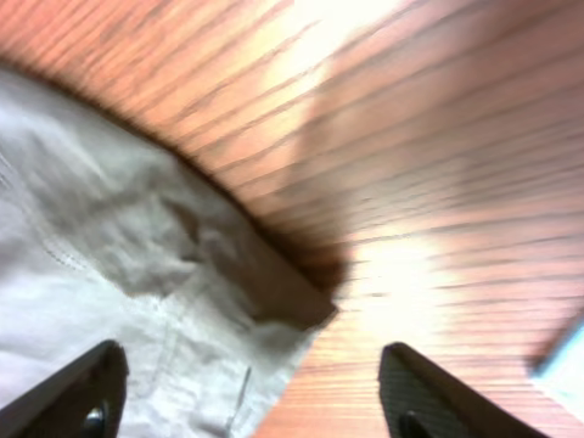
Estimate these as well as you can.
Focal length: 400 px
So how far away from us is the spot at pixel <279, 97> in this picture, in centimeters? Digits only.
14.9

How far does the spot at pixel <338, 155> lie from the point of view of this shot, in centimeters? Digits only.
15.3

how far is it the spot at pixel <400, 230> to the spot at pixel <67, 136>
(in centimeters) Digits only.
15.8

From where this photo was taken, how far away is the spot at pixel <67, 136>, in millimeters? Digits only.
180

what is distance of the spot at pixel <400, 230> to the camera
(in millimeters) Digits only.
162

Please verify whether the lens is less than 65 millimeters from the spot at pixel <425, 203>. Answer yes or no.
No

